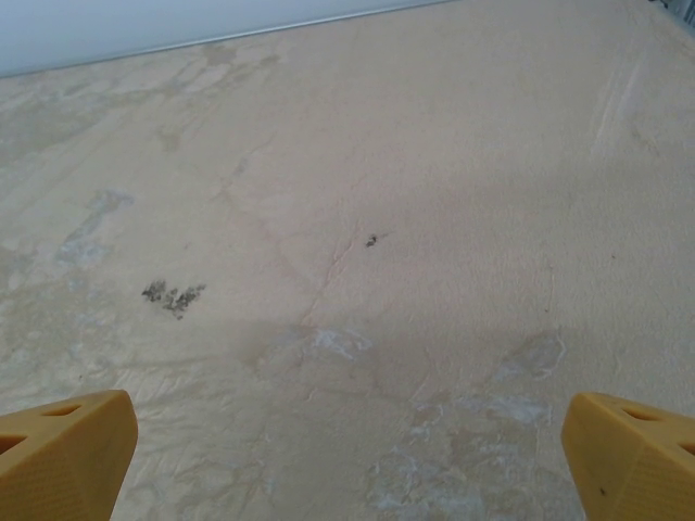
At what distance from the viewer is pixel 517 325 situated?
170 millimetres

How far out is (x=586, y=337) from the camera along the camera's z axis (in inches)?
6.43

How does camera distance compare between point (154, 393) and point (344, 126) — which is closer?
point (154, 393)

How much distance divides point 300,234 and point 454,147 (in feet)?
0.34

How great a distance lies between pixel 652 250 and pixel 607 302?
0.119 feet

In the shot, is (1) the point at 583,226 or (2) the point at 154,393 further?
(1) the point at 583,226

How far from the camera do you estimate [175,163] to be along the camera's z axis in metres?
0.27

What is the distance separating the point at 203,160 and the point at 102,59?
0.710 feet

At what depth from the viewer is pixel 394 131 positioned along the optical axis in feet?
0.85

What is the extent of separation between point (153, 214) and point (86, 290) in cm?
5.5

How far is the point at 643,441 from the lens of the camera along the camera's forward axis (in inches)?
2.77

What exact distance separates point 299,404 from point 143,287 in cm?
10.3

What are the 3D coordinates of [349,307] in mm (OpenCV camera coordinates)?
(2, 22, 187)

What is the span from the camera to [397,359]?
16.9 cm

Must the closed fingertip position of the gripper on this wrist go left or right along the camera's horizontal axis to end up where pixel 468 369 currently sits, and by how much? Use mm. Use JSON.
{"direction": "right", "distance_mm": 46}

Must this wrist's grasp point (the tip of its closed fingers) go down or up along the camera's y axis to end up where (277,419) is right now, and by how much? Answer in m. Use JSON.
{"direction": "down", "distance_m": 0.027}

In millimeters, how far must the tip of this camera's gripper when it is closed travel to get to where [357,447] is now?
66

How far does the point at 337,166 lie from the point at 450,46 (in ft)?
0.48

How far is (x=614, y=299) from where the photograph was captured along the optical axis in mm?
171

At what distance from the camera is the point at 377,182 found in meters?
0.23

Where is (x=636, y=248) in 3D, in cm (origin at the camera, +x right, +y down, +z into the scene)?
(12.7, -0.4, 18.4)

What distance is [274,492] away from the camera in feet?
0.48

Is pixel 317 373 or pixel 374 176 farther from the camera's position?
pixel 374 176

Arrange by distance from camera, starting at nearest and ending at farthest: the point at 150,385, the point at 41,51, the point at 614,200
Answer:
the point at 150,385, the point at 614,200, the point at 41,51

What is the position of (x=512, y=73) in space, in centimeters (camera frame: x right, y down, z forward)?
(11.0, -12.2, 28.0)

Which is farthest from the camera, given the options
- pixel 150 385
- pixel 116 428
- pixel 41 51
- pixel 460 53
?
pixel 41 51

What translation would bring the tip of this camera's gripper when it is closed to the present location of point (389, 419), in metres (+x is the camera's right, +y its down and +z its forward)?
(0.015, 0.025, 0.061)
